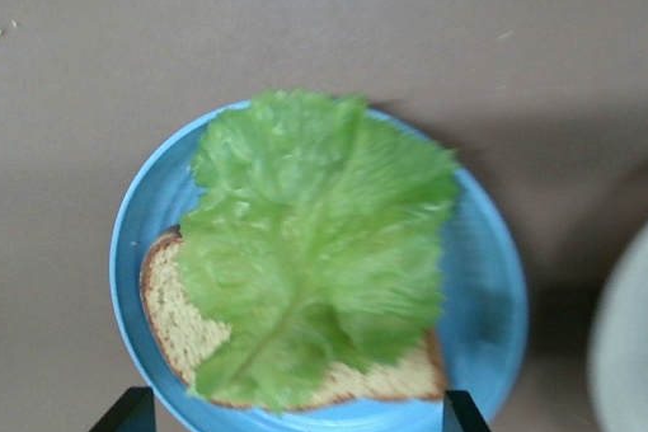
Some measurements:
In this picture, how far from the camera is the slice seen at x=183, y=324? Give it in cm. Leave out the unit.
22.8
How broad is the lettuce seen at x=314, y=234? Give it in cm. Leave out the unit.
10.2
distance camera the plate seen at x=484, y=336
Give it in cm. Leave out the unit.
21.4
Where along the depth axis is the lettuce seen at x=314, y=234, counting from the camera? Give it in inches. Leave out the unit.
7.7
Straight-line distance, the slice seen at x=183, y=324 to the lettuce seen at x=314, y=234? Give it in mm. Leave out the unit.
82
